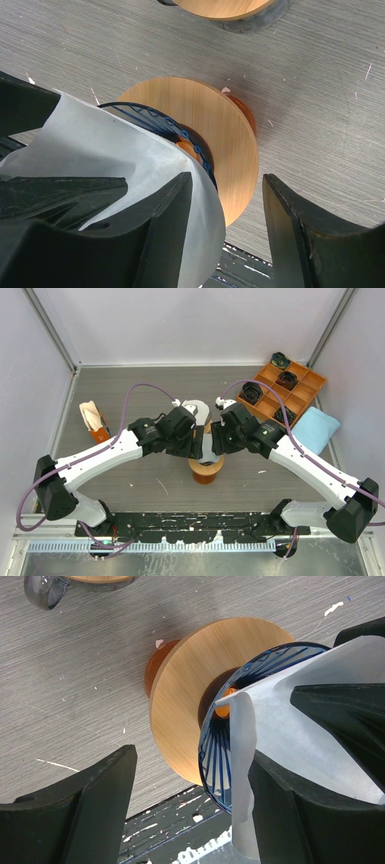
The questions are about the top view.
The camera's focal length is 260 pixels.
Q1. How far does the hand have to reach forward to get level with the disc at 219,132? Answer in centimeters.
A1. It's 3.5 cm.

